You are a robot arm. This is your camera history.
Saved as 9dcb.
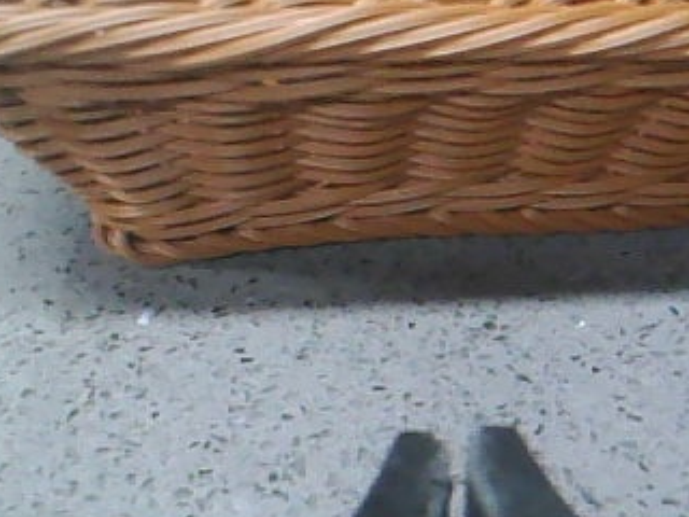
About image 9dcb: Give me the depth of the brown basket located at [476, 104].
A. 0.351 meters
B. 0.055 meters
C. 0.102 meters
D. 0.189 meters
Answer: D
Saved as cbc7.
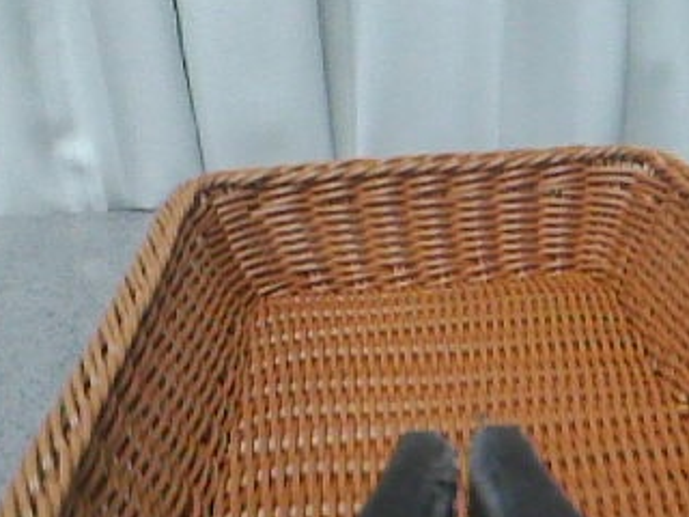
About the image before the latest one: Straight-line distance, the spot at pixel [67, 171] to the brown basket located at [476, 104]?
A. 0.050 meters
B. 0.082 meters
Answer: B
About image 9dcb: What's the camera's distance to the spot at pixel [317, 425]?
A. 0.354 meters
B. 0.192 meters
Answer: B
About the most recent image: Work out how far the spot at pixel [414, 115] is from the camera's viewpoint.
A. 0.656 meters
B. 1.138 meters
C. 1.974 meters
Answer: A
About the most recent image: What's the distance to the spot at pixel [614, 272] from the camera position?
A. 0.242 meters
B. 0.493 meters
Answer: B
